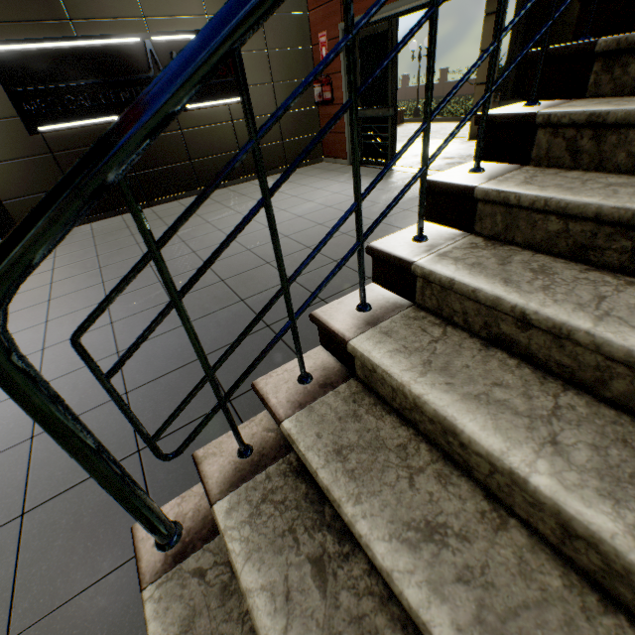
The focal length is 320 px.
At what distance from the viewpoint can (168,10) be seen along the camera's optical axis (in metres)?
4.96

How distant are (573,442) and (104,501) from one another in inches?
70.0

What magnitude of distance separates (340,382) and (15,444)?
1927 mm

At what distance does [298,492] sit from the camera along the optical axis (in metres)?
1.01

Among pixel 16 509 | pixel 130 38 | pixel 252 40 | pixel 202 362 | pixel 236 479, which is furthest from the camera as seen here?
pixel 252 40

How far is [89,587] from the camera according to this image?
1.17 metres

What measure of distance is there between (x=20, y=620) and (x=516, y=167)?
243cm

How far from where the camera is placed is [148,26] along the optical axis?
4.92 metres

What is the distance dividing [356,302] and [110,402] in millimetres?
1686

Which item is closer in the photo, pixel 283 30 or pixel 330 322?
pixel 330 322

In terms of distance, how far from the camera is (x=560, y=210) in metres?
0.89

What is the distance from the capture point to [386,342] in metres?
1.01

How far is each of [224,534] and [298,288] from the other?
206 centimetres

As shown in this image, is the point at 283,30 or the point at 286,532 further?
the point at 283,30

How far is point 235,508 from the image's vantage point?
3.27 feet

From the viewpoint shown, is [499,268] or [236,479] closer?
[499,268]

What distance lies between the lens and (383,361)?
0.95 metres

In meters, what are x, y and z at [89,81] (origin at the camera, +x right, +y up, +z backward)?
(-3.39, 3.51, -4.73)

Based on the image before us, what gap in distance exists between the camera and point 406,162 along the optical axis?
629 cm

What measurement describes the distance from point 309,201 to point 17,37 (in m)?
4.42

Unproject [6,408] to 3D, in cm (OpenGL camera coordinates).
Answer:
(-197, -57, -201)

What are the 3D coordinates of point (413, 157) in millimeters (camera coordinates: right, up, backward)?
(1990, 3330, -6598)

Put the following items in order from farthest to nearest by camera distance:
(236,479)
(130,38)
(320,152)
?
1. (320,152)
2. (130,38)
3. (236,479)
